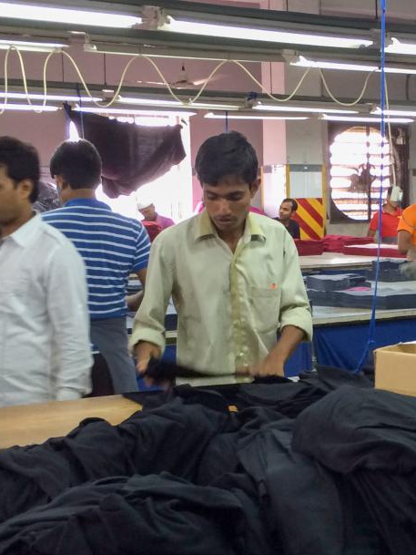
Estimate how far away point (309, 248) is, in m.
10.898
